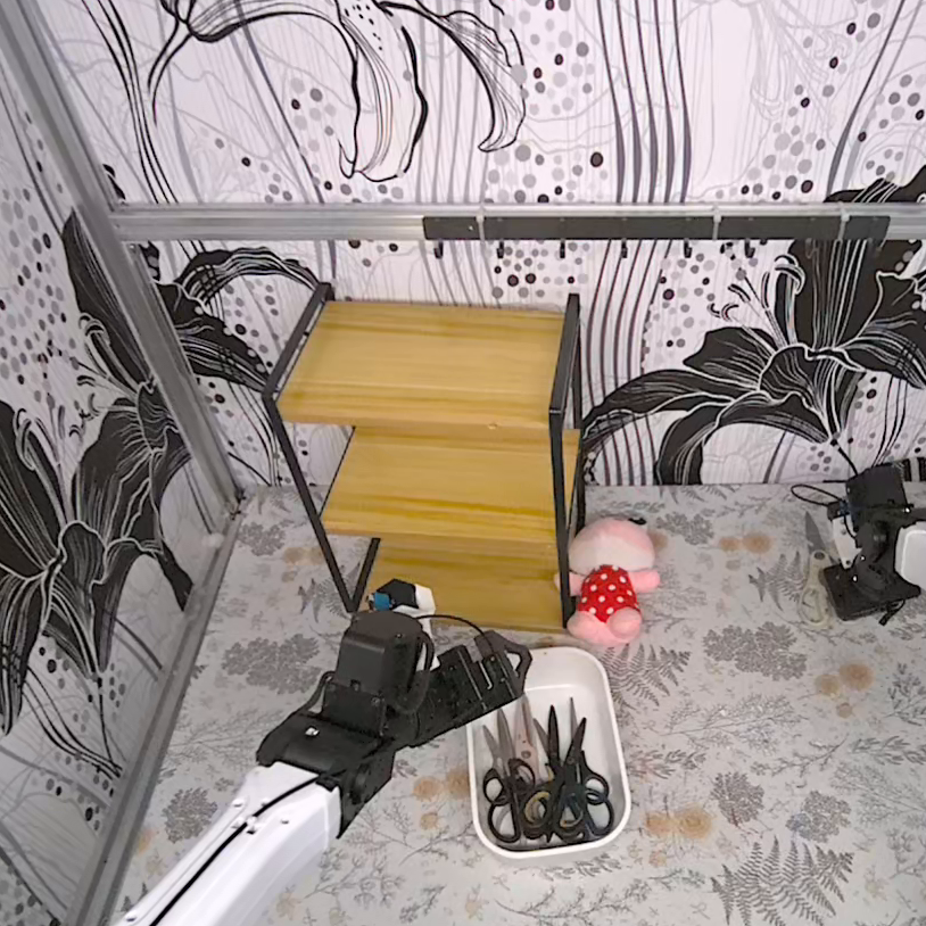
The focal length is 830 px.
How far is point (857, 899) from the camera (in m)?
0.858
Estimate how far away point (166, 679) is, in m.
1.086
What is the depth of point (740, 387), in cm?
114.3
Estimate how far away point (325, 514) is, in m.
0.972
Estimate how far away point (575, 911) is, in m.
0.856
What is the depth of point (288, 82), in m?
0.842
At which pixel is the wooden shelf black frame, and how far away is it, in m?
(464, 421), 0.810 m
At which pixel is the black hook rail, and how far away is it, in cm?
(433, 226), 92.7 cm
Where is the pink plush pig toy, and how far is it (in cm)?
(611, 559), 107.2 cm
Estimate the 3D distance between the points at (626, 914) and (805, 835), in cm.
21.3
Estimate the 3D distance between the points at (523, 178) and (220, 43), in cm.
31.9
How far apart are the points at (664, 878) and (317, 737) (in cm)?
44.0
